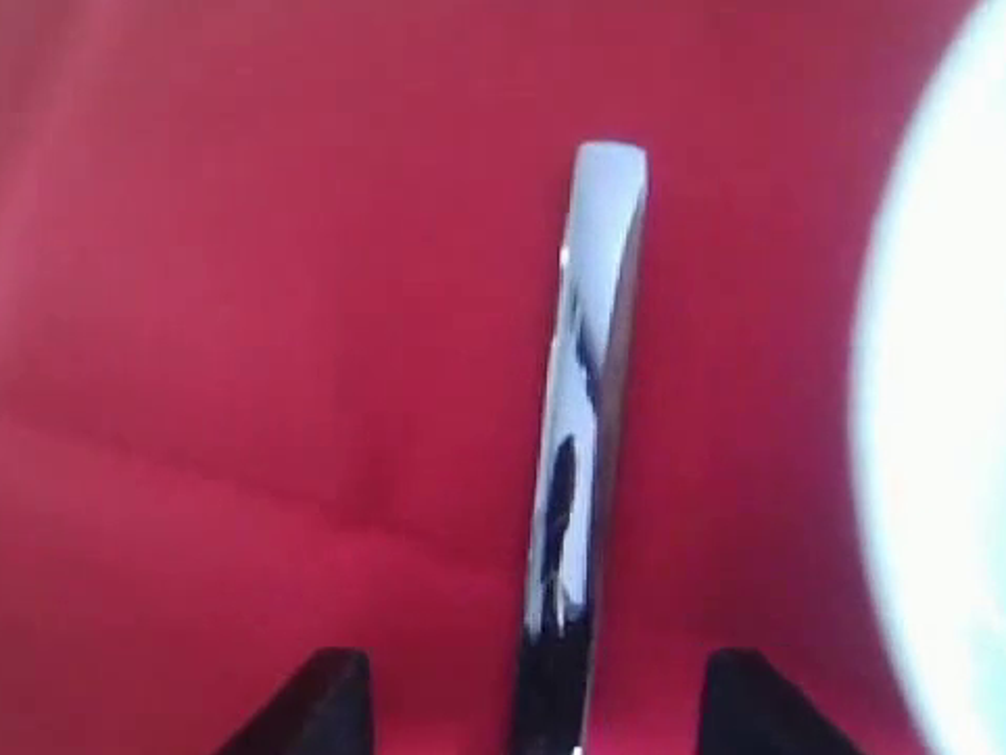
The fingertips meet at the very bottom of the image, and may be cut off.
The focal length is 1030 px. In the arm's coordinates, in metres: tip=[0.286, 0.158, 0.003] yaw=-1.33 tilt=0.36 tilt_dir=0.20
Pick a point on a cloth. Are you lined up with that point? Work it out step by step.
Cloth: pixel (213, 238)
Spot straight below the gripper: (541, 701)
Offset right in the picture ~ -0.045 m
Offset up in the picture ~ 0.059 m
Picture right, in the arm's axes = (cos(yaw), sin(yaw)) = (cos(-1.33), sin(-1.33)) = (0.238, -0.971)
Picture up, in the arm's axes = (-sin(yaw), cos(yaw)) = (0.971, 0.238)
Move = offset right * picture right + offset up * picture up = -0.045 * (0.238, -0.971) + 0.059 * (0.971, 0.238) = (0.047, 0.058) m
Target = tip + move = (0.286, 0.158) + (0.047, 0.058) = (0.333, 0.216) m
Length of the move = sqrt(0.047**2 + 0.058**2) = 0.075 m
Lined up (within 0.02 m)? 0.075 >= 0.02, so no
